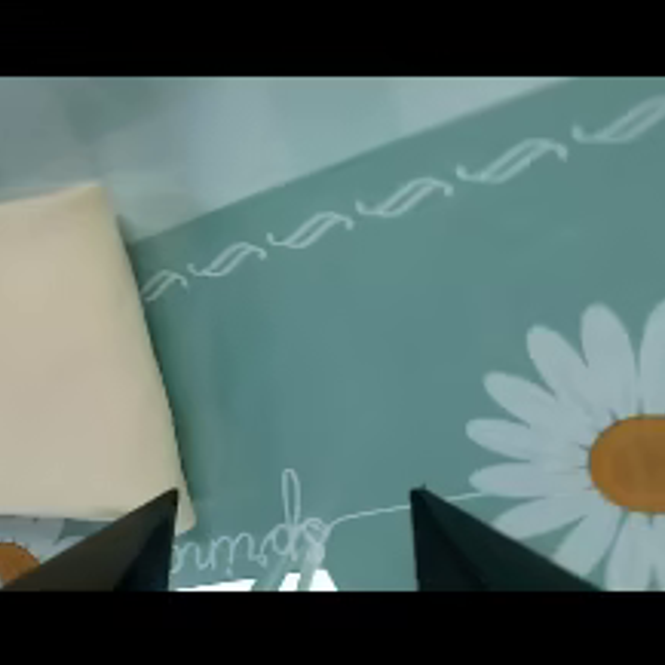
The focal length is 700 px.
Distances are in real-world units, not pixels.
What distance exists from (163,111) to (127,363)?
10.2 centimetres

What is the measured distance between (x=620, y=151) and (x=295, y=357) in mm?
128

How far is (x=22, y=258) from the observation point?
0.953 ft

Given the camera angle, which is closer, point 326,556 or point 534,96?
point 534,96

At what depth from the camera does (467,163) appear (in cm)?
23.3

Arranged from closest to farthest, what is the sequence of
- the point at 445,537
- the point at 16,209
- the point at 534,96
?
the point at 445,537 < the point at 534,96 < the point at 16,209

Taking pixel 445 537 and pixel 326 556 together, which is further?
pixel 326 556

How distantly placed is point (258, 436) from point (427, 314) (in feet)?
0.29

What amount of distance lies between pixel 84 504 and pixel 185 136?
0.18 m

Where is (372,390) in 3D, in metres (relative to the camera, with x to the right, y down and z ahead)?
(0.015, 0.022, 0.263)

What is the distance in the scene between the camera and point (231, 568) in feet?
1.03

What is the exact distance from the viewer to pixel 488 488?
0.26 m

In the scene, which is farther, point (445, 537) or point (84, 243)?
point (84, 243)

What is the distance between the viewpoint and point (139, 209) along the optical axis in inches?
10.70

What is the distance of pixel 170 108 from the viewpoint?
0.26m

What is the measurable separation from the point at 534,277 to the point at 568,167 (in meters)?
0.04

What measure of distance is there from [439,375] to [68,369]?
0.528 feet

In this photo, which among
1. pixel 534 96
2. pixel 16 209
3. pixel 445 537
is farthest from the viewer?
pixel 16 209

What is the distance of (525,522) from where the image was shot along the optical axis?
0.26m

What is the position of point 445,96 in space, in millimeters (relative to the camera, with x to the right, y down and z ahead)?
(36, -75, 231)

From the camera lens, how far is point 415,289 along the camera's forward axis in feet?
0.81

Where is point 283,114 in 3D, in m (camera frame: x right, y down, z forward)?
(-0.017, -0.075, 0.247)

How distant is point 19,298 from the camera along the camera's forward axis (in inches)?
11.71
